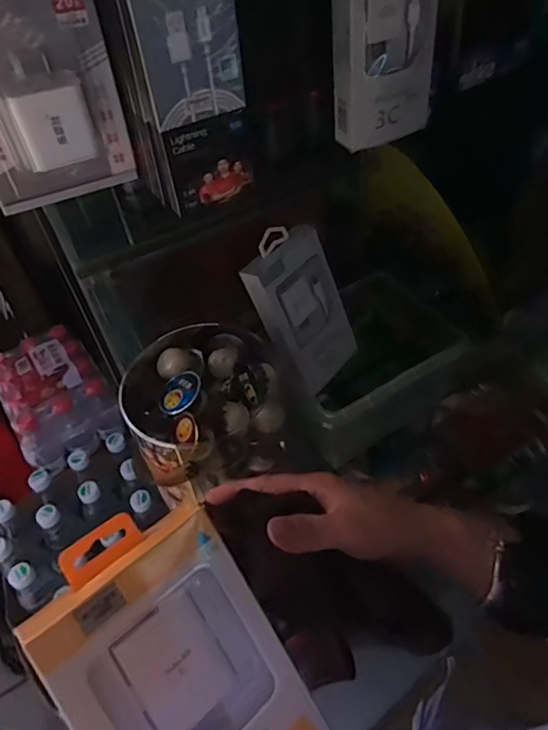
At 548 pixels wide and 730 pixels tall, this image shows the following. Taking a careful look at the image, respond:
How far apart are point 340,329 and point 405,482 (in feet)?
0.776

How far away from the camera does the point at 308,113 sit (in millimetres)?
500

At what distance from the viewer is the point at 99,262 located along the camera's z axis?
483mm

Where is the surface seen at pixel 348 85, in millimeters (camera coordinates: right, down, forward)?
(66, -248, 434)

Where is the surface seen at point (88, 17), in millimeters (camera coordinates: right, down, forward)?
(-105, -196, 280)

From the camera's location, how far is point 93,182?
354mm

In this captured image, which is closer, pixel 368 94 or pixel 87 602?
pixel 87 602

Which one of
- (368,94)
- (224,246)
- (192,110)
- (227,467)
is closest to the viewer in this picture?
(192,110)

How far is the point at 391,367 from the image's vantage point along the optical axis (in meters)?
0.629

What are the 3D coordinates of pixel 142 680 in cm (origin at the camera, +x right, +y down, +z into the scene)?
(-6.4, 15.3, 28.3)

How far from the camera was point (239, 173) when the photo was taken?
0.406 metres

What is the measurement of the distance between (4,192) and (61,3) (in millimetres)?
118

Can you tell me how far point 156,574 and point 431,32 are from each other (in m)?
0.466

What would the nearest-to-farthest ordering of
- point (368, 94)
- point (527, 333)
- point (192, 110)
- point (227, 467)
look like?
point (192, 110) < point (368, 94) < point (227, 467) < point (527, 333)

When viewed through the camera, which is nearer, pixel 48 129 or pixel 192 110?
pixel 48 129

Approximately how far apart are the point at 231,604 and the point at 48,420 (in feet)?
2.669

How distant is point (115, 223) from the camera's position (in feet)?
1.543

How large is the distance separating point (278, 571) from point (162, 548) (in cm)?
11.6

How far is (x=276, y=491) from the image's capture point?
37.7 centimetres

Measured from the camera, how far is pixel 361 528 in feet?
1.125

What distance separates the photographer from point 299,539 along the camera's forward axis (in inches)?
13.10

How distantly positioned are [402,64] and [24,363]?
2.958 feet

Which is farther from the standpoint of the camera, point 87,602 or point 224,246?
point 224,246
